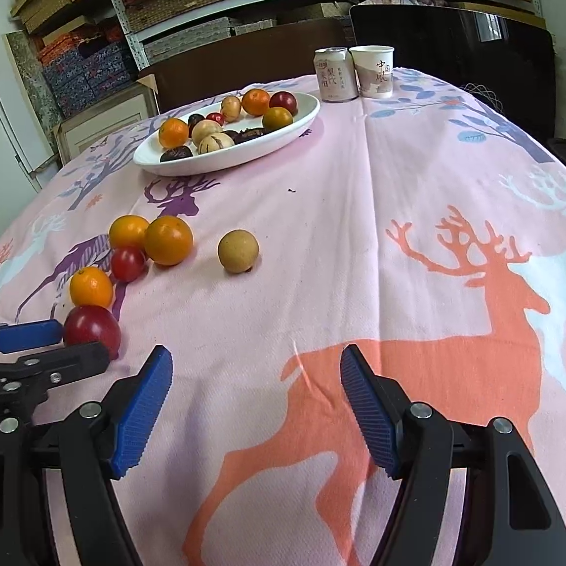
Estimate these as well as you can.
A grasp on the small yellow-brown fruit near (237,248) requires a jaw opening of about 3 centimetres.
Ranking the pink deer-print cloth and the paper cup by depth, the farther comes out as the paper cup.
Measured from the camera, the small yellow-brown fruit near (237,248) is 19 centimetres away.
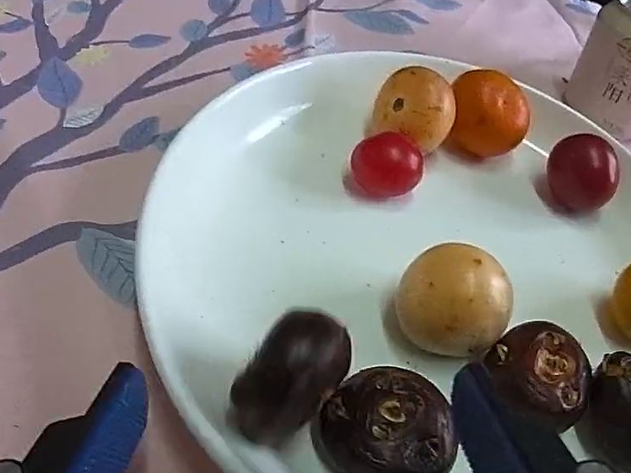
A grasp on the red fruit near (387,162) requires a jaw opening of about 3 centimetres.
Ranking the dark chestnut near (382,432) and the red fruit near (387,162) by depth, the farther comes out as the red fruit.
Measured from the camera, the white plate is 21 centimetres away.
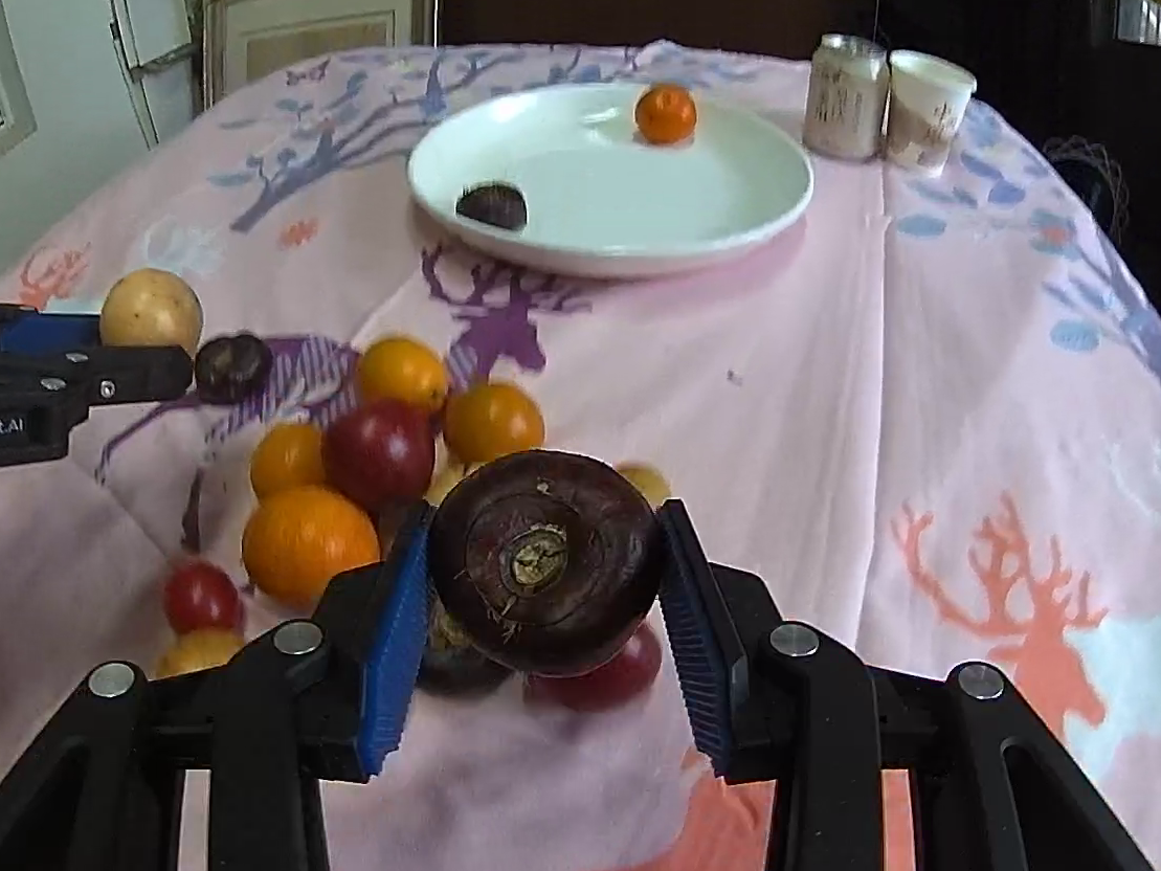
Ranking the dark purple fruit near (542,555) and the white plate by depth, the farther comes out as the white plate.
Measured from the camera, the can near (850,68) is 41 centimetres away.
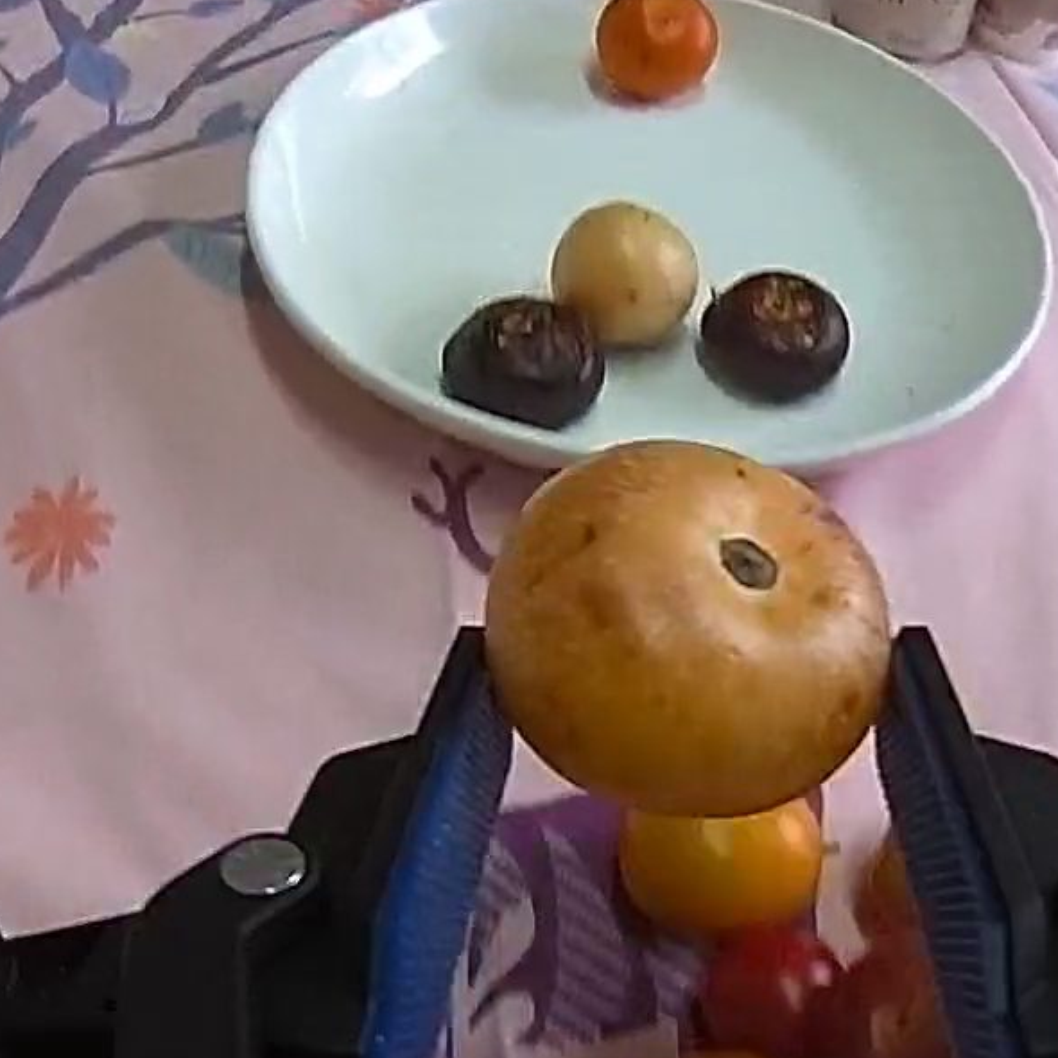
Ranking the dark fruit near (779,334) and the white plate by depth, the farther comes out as the white plate.
